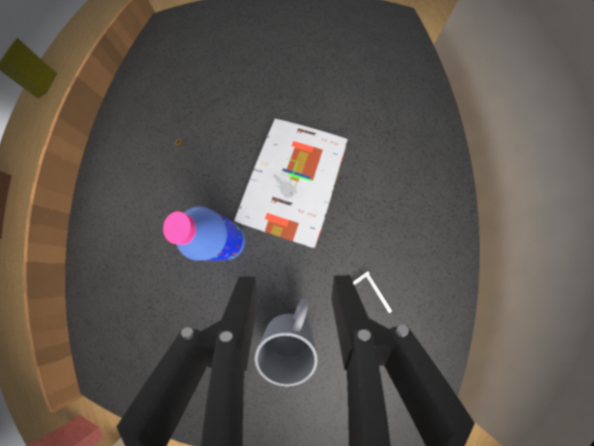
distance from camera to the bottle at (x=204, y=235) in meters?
roughly 0.225 meters
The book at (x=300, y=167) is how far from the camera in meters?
roughly 0.363 meters
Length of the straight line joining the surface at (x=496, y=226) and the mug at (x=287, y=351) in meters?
roughly 0.561 meters
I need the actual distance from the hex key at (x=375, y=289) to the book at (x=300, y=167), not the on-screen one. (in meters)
roughly 0.224 meters
